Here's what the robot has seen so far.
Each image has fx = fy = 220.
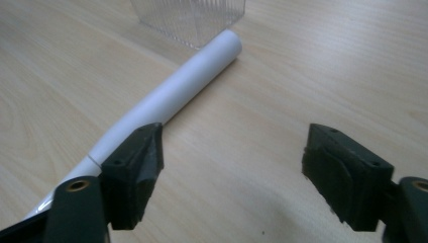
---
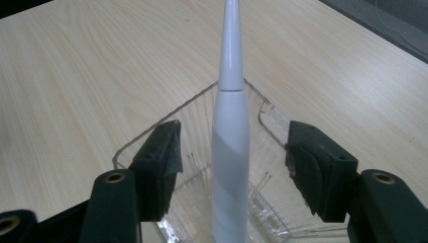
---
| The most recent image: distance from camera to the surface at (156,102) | 26.7 cm. |
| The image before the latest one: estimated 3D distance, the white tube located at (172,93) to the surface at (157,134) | 8.0 cm. |
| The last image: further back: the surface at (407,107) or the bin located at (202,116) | The surface at (407,107). |
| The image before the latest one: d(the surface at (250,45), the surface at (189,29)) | 6.2 cm. |
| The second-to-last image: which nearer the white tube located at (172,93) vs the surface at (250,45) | The white tube located at (172,93). |
